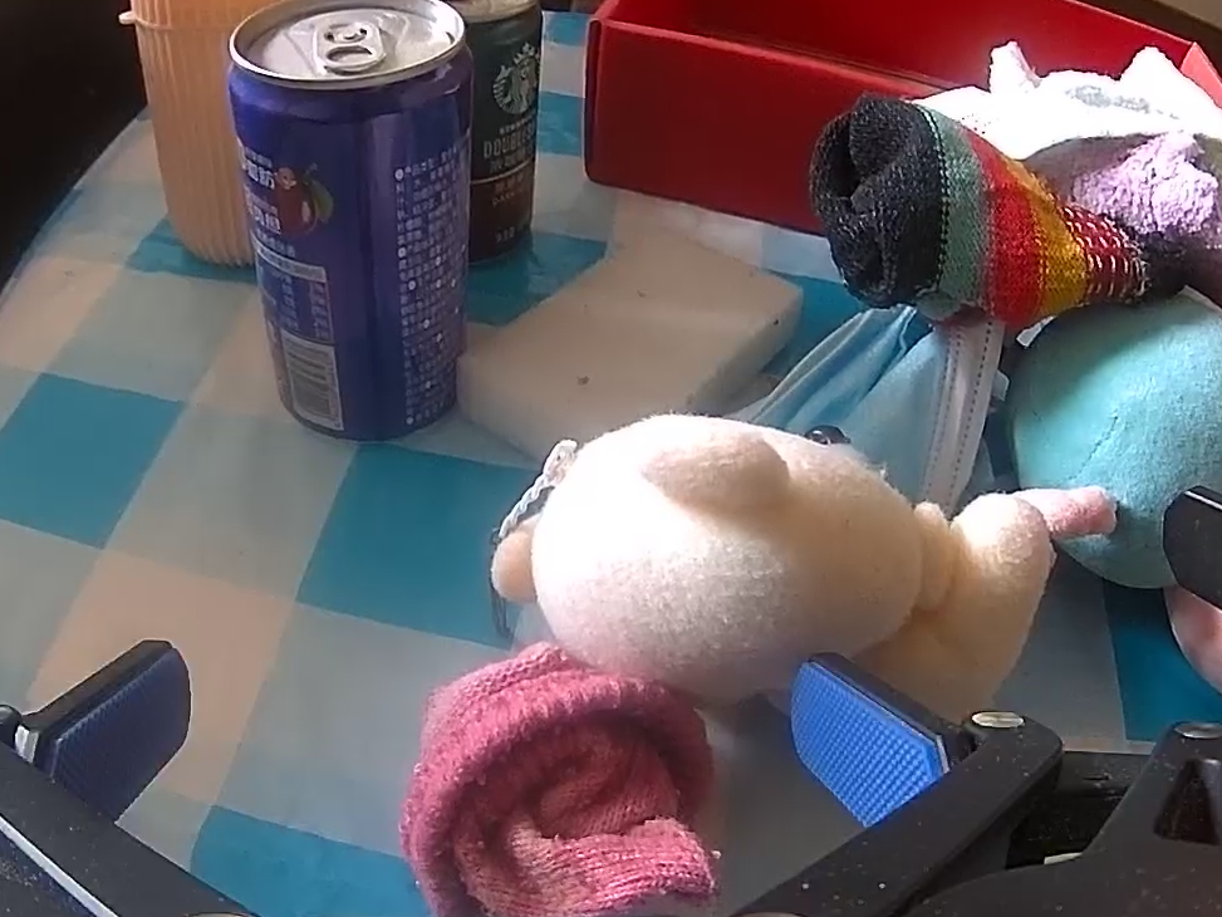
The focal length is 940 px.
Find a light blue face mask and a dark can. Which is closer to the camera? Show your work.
Light blue face mask: at (908, 386), depth ≈ 20.6 cm
Dark can: at (349, 91), depth ≈ 18.1 cm
Compare the depths: 18.1 < 20.6
Answer: dark can
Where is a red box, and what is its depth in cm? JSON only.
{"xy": [671, 86], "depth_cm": 31.4}
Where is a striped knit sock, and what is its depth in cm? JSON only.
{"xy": [922, 210], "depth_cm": 17.5}
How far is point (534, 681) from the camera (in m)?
0.167
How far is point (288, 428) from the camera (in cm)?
26.6
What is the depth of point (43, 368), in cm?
28.1
